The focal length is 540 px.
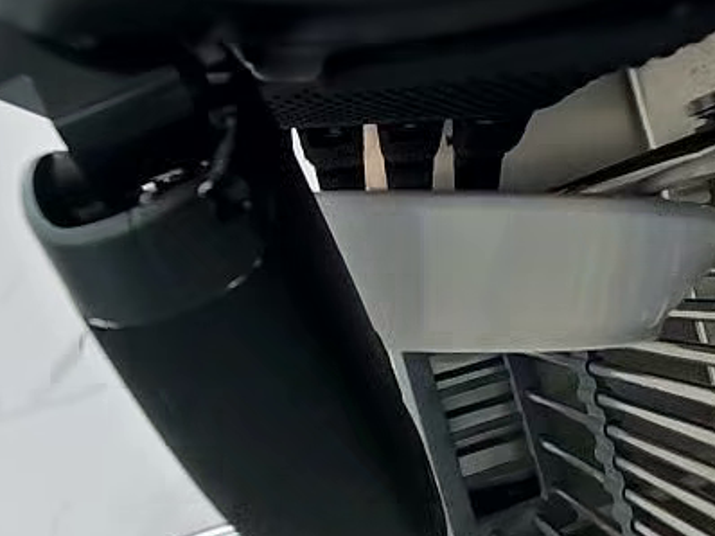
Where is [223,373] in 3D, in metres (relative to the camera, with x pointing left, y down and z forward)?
(0.014, 0.011, 0.055)

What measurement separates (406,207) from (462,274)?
1.8 centimetres

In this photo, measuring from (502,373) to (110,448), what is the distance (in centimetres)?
34.9

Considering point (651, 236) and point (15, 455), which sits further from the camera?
point (15, 455)

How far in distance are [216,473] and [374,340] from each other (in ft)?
0.08

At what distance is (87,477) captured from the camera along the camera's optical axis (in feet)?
1.53

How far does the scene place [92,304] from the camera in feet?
0.17

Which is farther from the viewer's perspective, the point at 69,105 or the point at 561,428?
the point at 561,428

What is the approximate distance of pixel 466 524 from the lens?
0.34 m

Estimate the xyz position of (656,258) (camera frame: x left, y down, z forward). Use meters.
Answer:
(-0.059, -0.002, 0.109)

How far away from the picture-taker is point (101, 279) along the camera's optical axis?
51 mm

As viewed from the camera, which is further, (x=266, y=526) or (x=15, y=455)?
(x=15, y=455)

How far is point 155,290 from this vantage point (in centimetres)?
5.1

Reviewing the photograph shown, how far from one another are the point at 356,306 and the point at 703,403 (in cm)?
14.6

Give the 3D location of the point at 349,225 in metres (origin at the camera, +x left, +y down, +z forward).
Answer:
(0.002, -0.008, 0.101)

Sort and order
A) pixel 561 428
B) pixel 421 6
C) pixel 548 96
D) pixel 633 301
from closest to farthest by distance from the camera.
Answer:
pixel 421 6, pixel 548 96, pixel 633 301, pixel 561 428

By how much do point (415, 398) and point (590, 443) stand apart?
102mm

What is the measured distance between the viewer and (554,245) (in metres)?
0.10

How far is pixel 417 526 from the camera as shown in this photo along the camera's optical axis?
65 millimetres

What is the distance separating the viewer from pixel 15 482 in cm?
45.7

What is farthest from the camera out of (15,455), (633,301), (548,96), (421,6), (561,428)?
(15,455)

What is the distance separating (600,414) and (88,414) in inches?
16.40

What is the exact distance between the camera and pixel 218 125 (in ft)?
0.18
